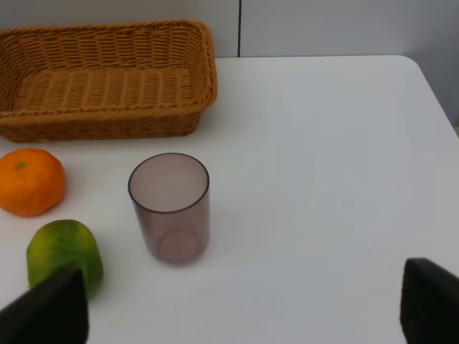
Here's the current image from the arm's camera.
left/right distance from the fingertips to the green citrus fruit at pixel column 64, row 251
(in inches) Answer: 6 to the left
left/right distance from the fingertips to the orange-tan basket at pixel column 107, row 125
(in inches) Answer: 6 to the left
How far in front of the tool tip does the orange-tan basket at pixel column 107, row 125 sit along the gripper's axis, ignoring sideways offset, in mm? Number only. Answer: 399
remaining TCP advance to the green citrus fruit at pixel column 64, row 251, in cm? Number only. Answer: 22
